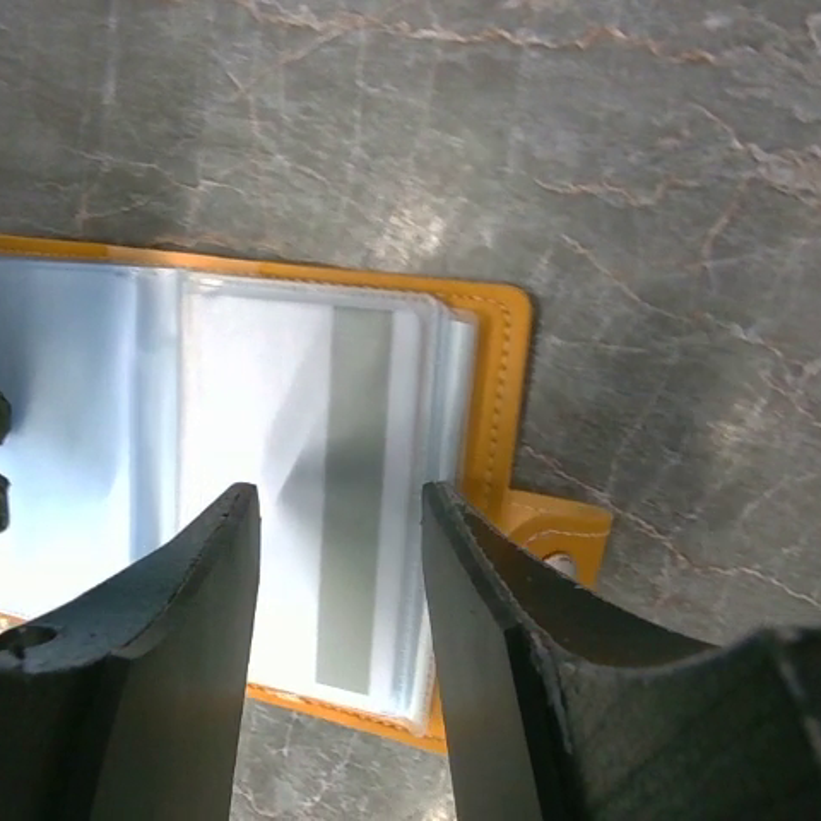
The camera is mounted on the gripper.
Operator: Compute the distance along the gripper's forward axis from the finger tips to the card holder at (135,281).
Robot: 53 mm
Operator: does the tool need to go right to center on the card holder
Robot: no
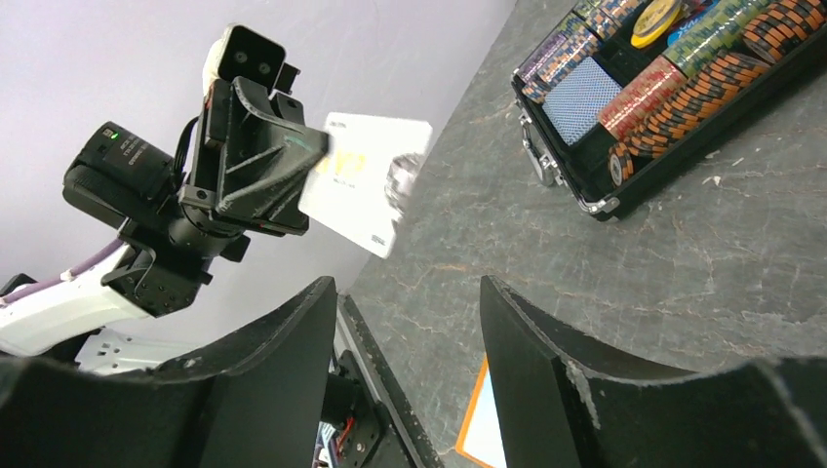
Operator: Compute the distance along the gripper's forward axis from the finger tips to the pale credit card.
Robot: 50 mm
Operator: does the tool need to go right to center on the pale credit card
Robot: no
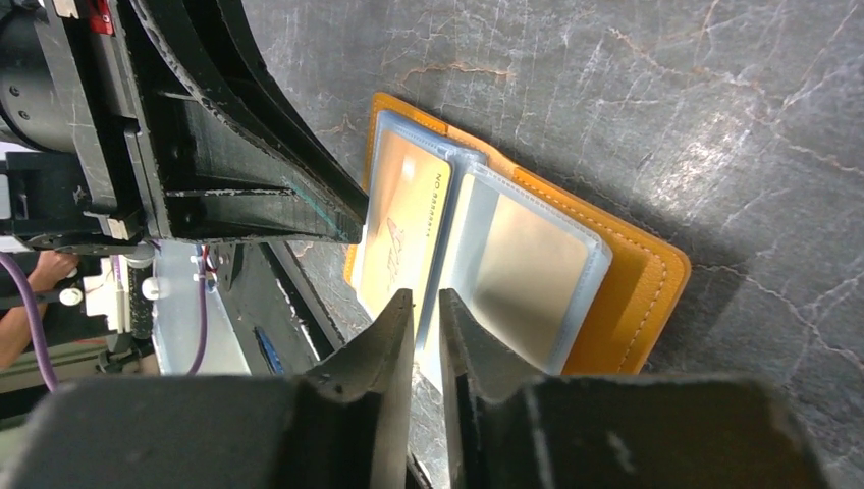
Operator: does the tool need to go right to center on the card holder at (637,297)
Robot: yes
